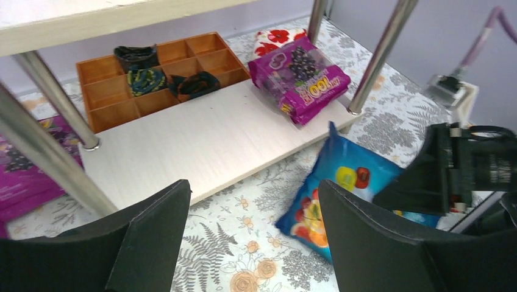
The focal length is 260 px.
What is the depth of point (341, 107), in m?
0.529
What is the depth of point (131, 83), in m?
0.551
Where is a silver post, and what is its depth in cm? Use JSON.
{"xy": [22, 130], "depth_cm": 19.5}
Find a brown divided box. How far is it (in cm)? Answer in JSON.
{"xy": [196, 54], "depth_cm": 68.6}
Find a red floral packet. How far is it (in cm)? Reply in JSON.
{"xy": [274, 39], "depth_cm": 72.5}
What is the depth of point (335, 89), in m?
0.482
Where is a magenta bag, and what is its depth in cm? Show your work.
Pixel: (293, 72)
Opposite edges: (272, 52), (327, 105)
Size in the image = √((327 − 272)² + (105 − 52)²) = 76 px
Physical size ≈ 14.6 cm
Depth = focal length × physical size ÷ size in the image = 260 × 14.6 ÷ 76 = 49.9 cm
